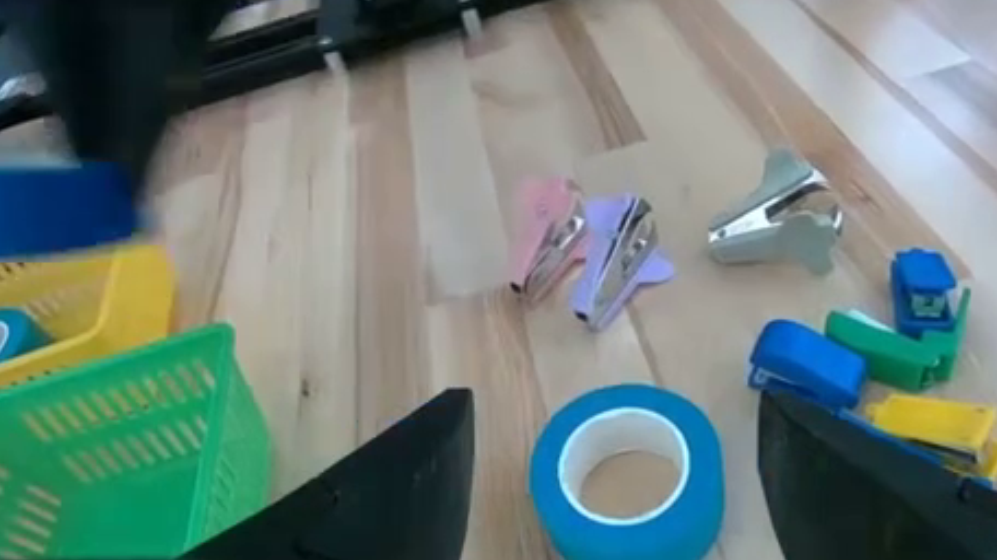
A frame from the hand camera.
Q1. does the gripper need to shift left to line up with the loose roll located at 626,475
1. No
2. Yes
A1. 1.

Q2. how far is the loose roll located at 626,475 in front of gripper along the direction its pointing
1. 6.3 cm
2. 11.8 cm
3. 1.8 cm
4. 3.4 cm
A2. 2.

